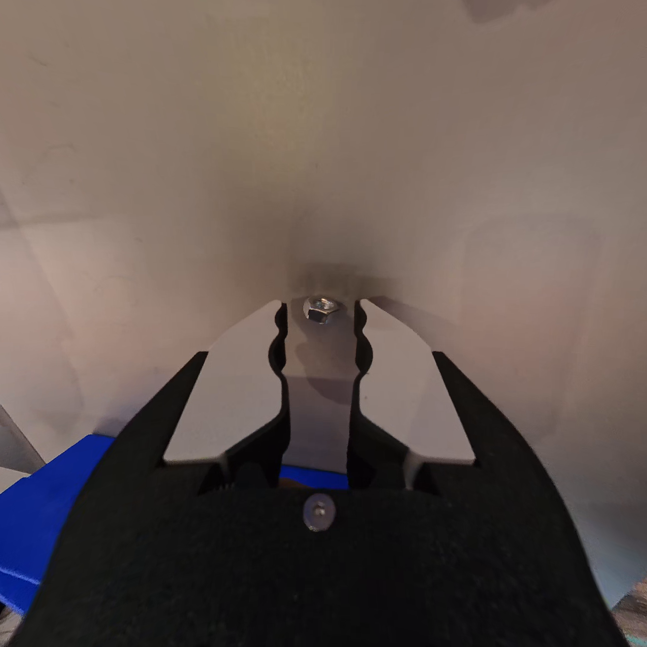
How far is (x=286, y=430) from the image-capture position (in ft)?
0.25

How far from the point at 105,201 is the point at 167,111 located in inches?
2.52

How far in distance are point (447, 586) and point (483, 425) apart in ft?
0.12

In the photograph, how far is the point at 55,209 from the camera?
6.29 inches

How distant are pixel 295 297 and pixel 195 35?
0.375 ft

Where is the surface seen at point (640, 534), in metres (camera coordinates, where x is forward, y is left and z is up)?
(0.173, -0.202, -0.135)

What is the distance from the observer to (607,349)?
0.13 m

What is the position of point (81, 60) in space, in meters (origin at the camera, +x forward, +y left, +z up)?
(0.121, 0.108, 0.117)

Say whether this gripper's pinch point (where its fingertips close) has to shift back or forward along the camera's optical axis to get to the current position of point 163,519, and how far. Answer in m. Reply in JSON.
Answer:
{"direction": "back", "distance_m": 0.095}

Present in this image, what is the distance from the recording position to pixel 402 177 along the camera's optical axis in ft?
0.38

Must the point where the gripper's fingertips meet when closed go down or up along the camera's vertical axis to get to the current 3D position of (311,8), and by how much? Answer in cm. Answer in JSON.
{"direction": "up", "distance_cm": 10.3}

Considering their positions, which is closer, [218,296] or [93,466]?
[218,296]

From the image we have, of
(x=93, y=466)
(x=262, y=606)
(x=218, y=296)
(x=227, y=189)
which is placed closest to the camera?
(x=262, y=606)

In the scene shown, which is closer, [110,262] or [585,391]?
[585,391]

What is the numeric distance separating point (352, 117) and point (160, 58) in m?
0.09

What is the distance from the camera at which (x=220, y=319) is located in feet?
0.56

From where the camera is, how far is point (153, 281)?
168 mm

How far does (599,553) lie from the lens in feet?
0.62

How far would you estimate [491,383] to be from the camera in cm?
14.9

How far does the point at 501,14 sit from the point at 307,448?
0.24m

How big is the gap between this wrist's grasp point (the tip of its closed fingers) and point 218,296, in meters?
0.07

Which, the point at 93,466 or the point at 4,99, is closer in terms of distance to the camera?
the point at 4,99

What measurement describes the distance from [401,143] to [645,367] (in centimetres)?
15.3

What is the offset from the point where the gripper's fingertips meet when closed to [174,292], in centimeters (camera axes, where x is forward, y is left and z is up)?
(2.6, 9.1, 0.9)

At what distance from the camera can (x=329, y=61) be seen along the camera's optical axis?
0.337 feet

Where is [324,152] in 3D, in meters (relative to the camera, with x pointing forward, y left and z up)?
(0.117, 0.000, 0.073)

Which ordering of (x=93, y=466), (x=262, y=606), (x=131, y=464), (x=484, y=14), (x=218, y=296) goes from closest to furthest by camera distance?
(x=262, y=606), (x=131, y=464), (x=484, y=14), (x=218, y=296), (x=93, y=466)
